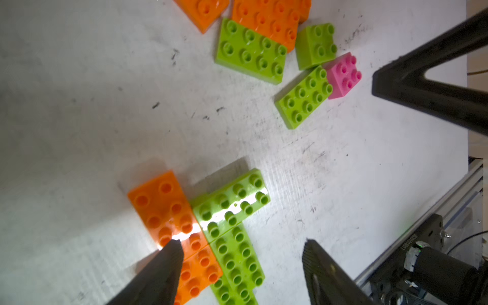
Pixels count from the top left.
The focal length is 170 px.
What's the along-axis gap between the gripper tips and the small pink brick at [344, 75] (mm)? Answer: 126 mm ahead.
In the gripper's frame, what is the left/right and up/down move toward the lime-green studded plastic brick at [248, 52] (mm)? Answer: Shift 4 mm to the right and 93 mm up.
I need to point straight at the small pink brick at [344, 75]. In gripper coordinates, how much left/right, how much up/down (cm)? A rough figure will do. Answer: To line the gripper up with the small pink brick at [344, 75] in its own frame, it should move 10 cm to the right and 7 cm up.
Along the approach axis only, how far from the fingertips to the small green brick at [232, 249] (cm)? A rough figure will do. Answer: 3 cm or so.
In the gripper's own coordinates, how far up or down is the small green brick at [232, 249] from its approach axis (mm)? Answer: The TCP, moving up or down in the end effector's frame to center on the small green brick at [232, 249], needs to go 49 mm down.
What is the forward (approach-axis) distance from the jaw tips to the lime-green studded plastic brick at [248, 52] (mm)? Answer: The lime-green studded plastic brick at [248, 52]: 96 mm.
